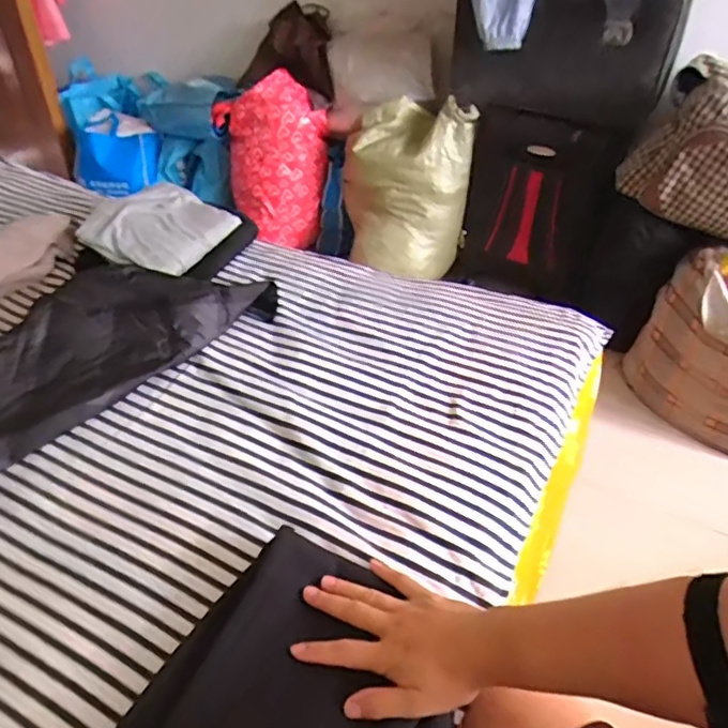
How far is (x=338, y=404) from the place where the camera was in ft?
2.598

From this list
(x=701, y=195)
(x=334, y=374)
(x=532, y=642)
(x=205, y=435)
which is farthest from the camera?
(x=701, y=195)

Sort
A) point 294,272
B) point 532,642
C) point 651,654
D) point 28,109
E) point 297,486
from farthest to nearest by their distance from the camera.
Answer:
point 28,109 > point 294,272 > point 297,486 > point 532,642 > point 651,654

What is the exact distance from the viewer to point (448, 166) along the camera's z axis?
155.7 cm

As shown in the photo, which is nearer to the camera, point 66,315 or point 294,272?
point 66,315

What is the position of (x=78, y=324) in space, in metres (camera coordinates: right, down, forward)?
(-0.384, -0.053, 0.817)

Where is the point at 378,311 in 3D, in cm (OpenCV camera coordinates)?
(2.2, -8.2, 93.9)

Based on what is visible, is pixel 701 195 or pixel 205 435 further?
pixel 701 195

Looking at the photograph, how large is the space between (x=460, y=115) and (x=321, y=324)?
33.09 inches

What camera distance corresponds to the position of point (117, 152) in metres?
1.865

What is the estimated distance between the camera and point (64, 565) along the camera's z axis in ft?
2.016

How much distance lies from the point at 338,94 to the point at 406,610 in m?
1.463

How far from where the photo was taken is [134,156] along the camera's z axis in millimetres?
1884

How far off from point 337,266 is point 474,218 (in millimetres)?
714

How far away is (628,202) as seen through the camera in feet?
4.438

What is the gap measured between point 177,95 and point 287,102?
0.392 m

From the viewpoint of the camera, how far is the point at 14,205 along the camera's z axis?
121.2cm

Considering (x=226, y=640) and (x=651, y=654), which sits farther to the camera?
(x=226, y=640)

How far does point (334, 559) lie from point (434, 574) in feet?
0.338

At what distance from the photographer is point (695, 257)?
134.0cm

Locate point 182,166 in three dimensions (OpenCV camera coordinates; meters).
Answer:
(-0.592, -0.644, 1.980)

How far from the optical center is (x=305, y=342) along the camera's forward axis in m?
0.891

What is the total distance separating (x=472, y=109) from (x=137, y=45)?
125.3 cm
